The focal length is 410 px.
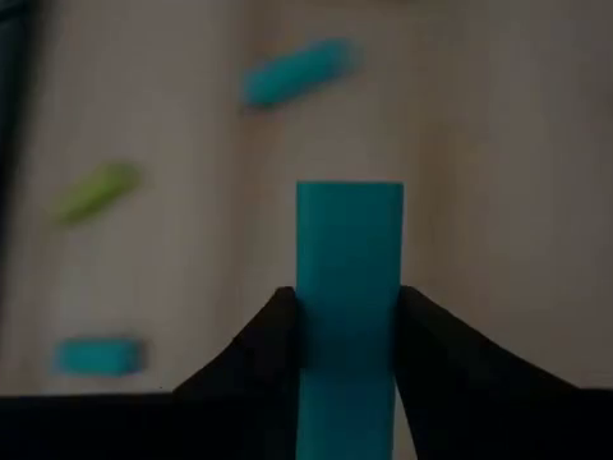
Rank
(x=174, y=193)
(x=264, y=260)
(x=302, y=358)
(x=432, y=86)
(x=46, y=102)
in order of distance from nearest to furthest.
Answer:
(x=302, y=358) → (x=432, y=86) → (x=264, y=260) → (x=174, y=193) → (x=46, y=102)

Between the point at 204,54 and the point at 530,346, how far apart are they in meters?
0.30

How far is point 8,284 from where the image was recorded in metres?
0.38

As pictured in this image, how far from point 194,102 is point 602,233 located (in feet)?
0.93

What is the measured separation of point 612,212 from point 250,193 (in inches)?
8.34

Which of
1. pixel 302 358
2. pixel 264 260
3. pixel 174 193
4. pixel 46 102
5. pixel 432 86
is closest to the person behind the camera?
pixel 302 358

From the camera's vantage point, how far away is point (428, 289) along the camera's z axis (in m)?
0.23

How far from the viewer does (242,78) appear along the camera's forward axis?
0.31 m

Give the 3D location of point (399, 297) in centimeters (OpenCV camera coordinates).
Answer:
(2.1, 1.6, 9.6)

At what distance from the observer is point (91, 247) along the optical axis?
34.5 cm

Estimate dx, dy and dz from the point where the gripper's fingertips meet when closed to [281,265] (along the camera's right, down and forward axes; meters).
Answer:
(-0.027, 0.003, 0.163)

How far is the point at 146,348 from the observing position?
12.01 inches

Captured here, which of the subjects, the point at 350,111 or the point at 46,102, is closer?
the point at 350,111

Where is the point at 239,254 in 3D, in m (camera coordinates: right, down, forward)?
(-0.046, 0.017, 0.287)

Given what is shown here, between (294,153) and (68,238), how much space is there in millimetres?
220

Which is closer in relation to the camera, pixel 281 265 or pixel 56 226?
pixel 281 265

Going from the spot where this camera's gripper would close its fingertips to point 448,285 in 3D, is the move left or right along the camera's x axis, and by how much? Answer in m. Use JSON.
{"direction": "right", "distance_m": 0.069}

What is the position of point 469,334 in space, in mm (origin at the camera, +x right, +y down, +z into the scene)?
(30, 19, 76)

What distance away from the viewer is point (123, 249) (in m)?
0.33

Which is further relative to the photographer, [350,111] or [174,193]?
[174,193]

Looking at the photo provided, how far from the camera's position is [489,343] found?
7.2 centimetres

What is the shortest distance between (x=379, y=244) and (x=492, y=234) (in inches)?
6.20

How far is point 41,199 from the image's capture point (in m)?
0.38

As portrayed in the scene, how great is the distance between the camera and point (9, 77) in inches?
16.04

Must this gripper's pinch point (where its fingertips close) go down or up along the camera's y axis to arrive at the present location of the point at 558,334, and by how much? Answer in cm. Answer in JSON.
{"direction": "down", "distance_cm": 3.2}

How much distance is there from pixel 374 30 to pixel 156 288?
240 millimetres

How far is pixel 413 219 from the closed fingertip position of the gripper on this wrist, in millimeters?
147
